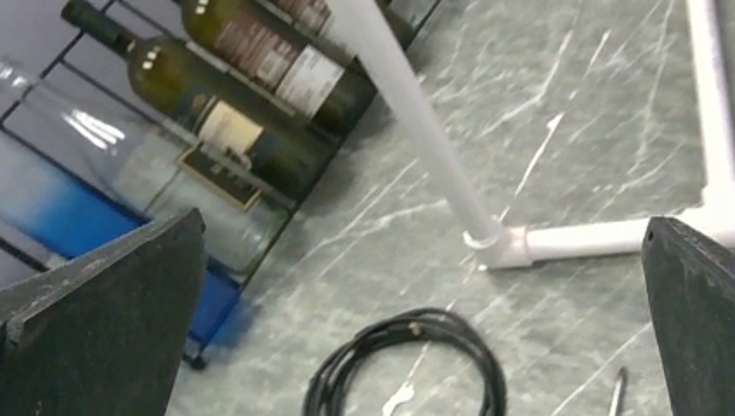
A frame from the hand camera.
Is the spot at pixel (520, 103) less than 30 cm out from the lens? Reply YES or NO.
NO
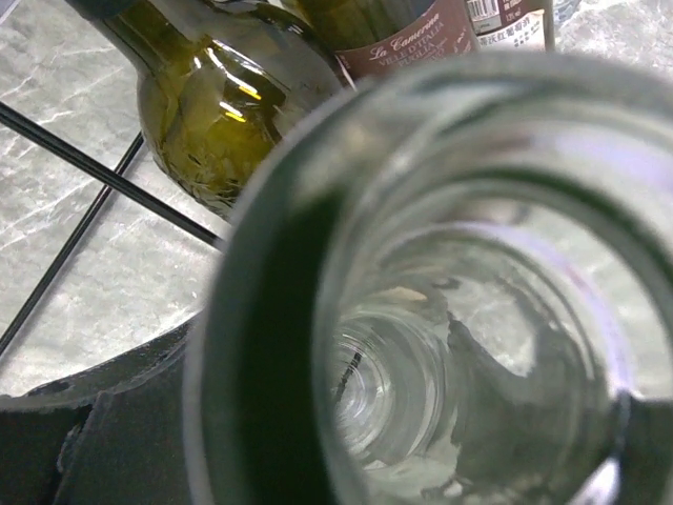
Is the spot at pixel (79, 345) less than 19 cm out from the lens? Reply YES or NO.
NO
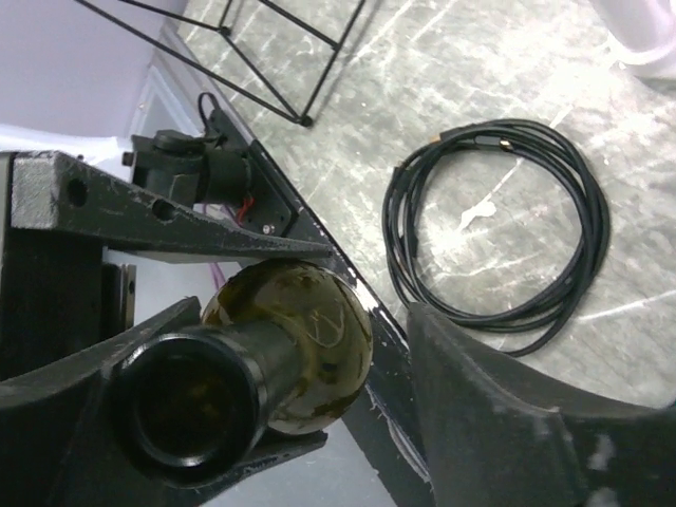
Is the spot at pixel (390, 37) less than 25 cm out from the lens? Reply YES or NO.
NO
